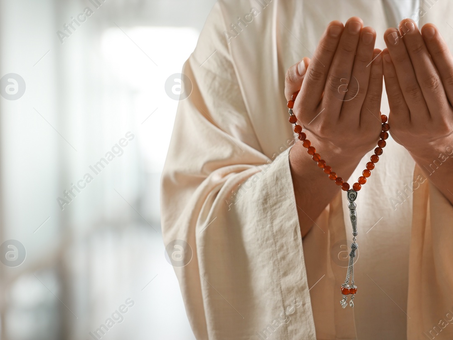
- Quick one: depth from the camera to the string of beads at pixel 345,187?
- 56.5 cm
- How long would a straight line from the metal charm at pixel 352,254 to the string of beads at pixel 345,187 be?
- 8.3 cm
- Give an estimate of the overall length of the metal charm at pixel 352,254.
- 14.3 cm
